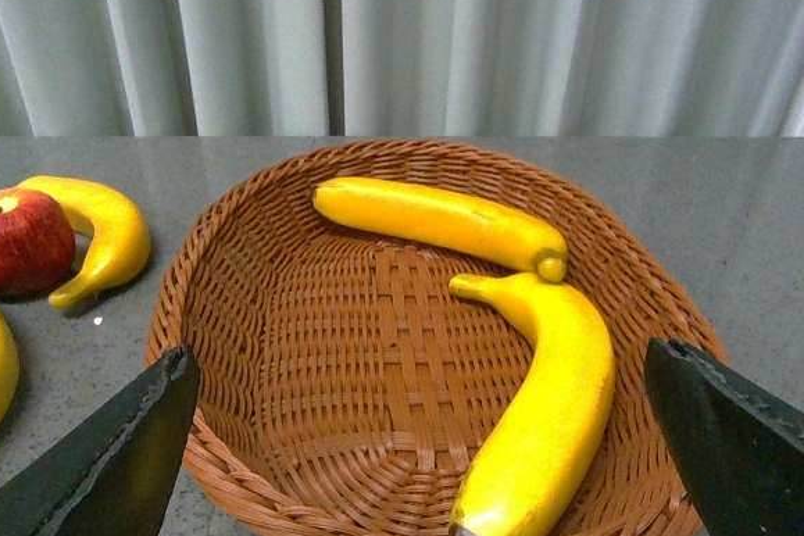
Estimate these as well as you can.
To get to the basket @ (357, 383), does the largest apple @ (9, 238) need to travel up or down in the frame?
down
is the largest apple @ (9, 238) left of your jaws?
yes
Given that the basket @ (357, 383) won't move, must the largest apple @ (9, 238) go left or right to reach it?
right
